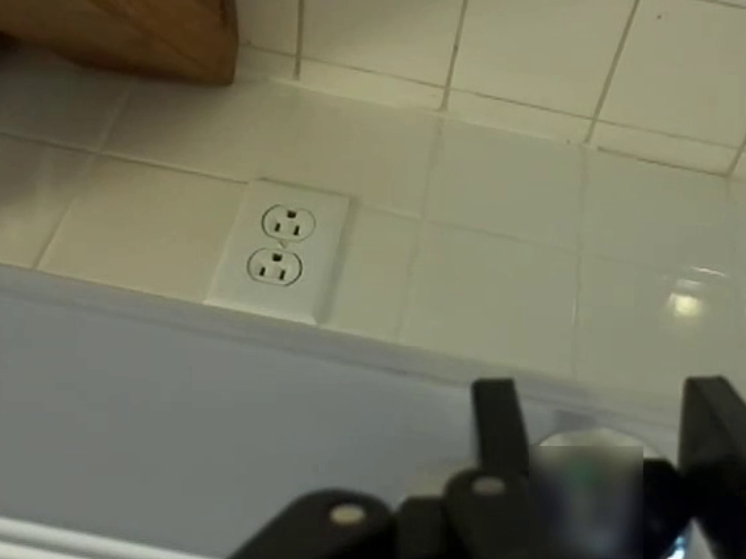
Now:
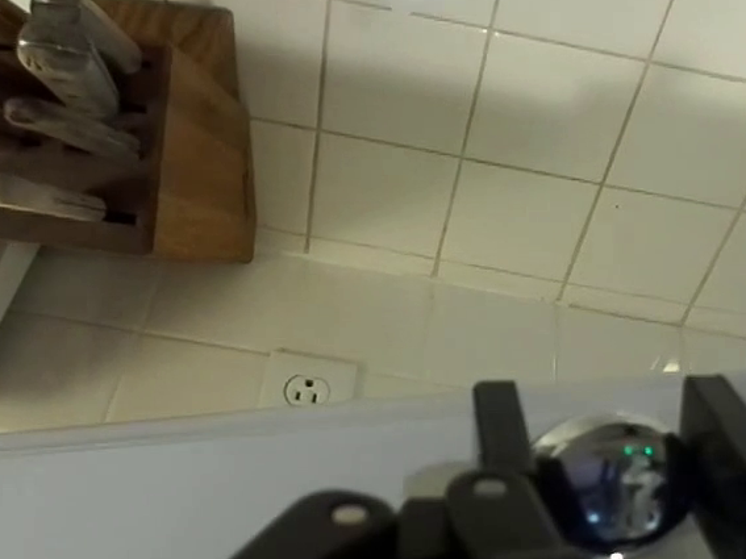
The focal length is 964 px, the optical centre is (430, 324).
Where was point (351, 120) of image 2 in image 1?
out of view
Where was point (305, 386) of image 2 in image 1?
[287, 217]
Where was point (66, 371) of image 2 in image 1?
[9, 190]
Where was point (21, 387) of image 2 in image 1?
out of view
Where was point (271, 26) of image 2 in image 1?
out of view
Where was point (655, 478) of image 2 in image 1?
moved
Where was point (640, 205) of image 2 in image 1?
[686, 15]
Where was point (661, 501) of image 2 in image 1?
moved
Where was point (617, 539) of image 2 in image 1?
moved
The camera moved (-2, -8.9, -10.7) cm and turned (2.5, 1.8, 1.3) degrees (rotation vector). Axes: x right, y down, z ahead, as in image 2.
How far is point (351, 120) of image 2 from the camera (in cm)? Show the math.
Same point in image 1: out of view, so can't triangulate
Estimated depth ~ 73.9 cm
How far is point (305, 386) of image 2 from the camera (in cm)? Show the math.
Same point in image 1: (287, 217)
Lens distortion: small
Without the rotation = (287, 217) rotated by (-2.5, -1.8, -1.3) degrees = (255, 263)
Disparity in y = 263 - 386 = -123 px
Pixels from centre = 263 - 324 = -61 px
Depth = (focal length * move down - pixels from centre * move ahead) / disparity = (964 * (-8.9) - (-61) * (-10.7)) / (-123) = (-8579.6 - 652.7) / (-123) = -9232.3 / (-123) = 75.1 cm
